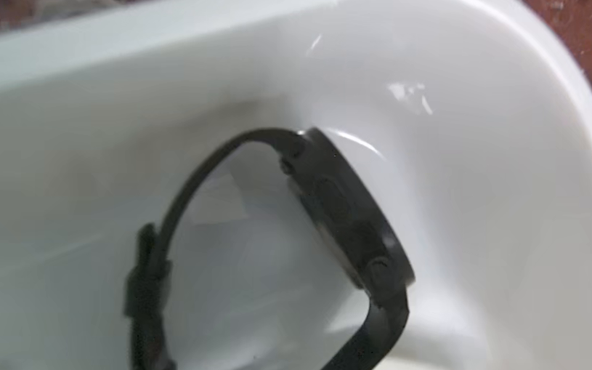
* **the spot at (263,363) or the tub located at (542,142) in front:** the tub located at (542,142)
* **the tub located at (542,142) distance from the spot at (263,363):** 3.6 inches
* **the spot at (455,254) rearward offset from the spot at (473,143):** 0.9 inches
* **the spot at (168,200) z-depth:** 5.2 inches
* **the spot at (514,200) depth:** 4.6 inches
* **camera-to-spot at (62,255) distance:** 5.0 inches
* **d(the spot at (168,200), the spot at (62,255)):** 1.1 inches
